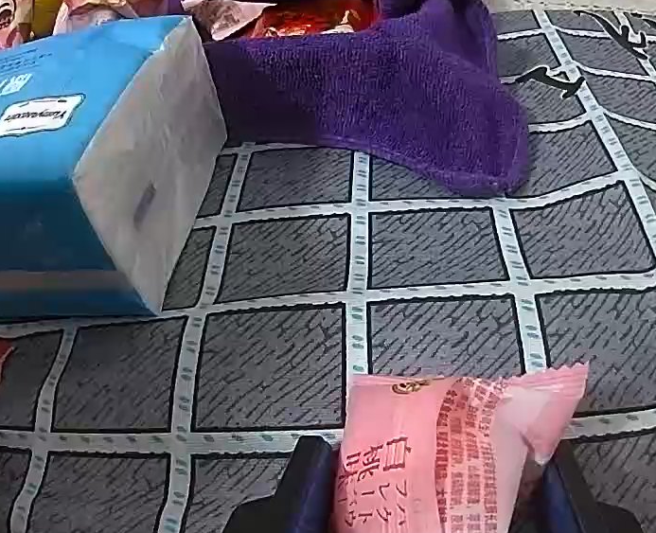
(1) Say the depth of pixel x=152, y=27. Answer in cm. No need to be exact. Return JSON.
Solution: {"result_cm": 17}
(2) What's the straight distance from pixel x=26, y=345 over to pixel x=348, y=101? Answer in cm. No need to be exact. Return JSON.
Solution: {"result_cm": 13}
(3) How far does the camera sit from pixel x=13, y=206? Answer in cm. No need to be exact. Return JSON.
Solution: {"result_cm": 13}
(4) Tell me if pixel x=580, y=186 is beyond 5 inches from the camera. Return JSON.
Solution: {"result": true}
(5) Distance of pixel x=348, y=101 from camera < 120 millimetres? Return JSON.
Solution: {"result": false}
